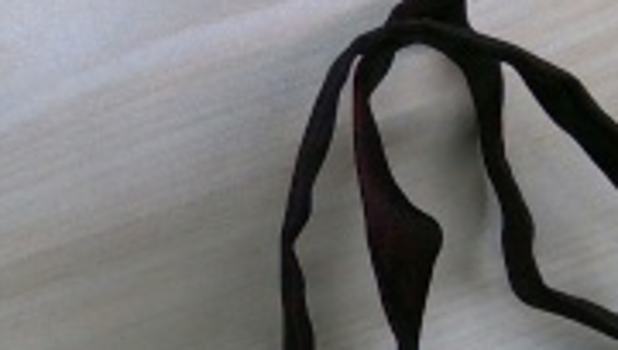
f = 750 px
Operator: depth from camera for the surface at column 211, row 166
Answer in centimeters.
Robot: Approx. 15.4 centimeters.
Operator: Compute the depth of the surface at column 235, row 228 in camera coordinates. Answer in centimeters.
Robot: Approx. 15.3 centimeters.
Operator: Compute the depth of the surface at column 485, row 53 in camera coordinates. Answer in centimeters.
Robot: Approx. 15.9 centimeters.
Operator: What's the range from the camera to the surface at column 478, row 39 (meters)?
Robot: Approx. 0.157 meters.
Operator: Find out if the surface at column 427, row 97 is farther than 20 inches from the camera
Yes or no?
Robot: No.
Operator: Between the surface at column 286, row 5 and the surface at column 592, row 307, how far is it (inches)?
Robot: Approx. 3.4 inches.
